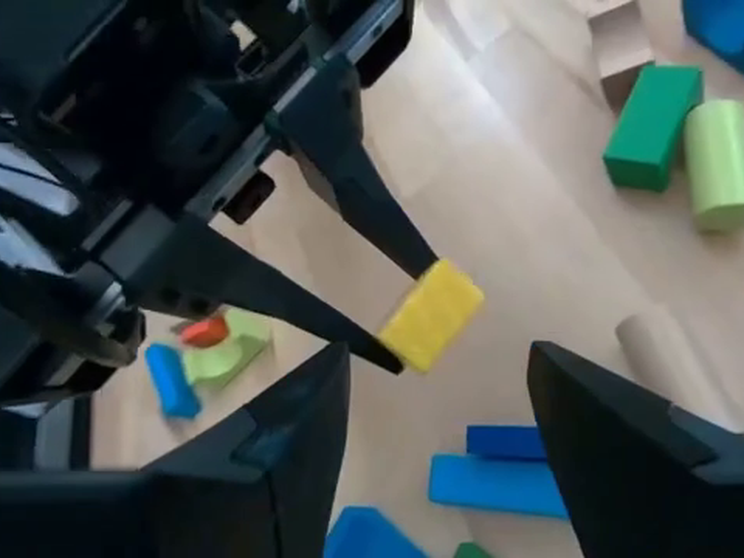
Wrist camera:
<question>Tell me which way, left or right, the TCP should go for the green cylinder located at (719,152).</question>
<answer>For the green cylinder located at (719,152), it's right.</answer>
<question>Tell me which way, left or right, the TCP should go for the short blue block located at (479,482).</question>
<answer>For the short blue block located at (479,482), it's right.</answer>
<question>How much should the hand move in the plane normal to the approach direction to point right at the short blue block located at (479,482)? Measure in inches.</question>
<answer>The sideways and vertical offset from the gripper's axis to the short blue block located at (479,482) is 1.2 inches right and 5.2 inches down.</answer>
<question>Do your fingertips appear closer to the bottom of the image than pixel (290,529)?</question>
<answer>No.</answer>
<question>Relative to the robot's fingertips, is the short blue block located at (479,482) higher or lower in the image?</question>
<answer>The short blue block located at (479,482) is lower in the image.</answer>
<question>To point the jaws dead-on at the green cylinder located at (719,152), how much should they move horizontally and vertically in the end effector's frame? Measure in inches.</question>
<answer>The sideways and vertical offset from the gripper's axis to the green cylinder located at (719,152) is 5.7 inches right and 1.0 inches up.</answer>
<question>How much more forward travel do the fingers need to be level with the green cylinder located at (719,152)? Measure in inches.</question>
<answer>The green cylinder located at (719,152) is 5.9 inches ahead.</answer>
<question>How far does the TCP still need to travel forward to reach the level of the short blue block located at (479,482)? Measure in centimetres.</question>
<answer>Looks like 10.6 centimetres.</answer>
